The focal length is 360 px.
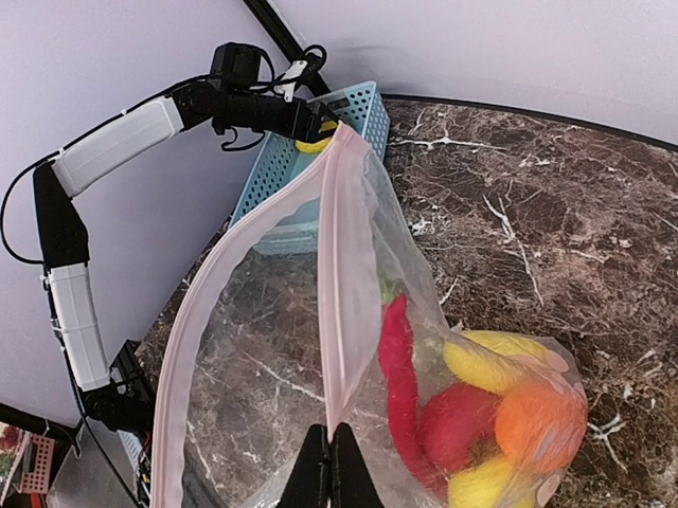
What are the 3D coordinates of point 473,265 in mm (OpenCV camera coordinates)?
(169, 12, 404)

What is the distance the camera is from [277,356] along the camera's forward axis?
0.488 m

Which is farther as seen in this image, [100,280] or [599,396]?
[100,280]

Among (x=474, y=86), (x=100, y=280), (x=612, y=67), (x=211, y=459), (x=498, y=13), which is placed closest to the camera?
(x=612, y=67)

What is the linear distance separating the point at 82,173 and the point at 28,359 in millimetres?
475

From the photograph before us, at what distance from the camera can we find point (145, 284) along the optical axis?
681 mm

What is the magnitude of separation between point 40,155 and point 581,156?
0.833 m

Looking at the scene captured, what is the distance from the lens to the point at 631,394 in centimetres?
24.3

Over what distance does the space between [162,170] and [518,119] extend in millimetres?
632

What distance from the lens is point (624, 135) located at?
0.368 meters

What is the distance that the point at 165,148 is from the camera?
0.627 metres

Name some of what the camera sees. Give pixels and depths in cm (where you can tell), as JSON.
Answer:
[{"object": "long red chili", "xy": [400, 386]}, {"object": "orange ball", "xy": [540, 421], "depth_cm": 21.0}]

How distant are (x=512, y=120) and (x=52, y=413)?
106.4 cm

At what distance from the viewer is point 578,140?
0.402 metres

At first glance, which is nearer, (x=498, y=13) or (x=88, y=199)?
(x=498, y=13)

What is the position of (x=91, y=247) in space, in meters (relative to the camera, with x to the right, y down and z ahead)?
(-0.446, -0.015, 0.582)

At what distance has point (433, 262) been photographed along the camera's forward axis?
43.2 centimetres

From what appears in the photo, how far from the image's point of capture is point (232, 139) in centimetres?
71.6
